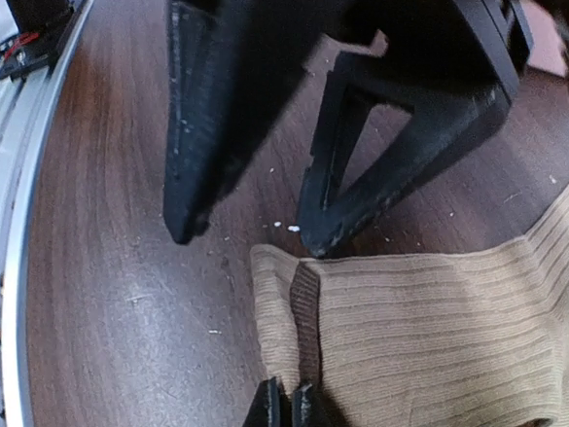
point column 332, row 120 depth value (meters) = 0.12
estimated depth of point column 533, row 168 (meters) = 0.16
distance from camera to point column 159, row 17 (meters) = 0.26
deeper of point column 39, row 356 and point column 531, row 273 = point column 531, row 273
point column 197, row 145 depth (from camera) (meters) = 0.06
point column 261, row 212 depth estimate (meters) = 0.14
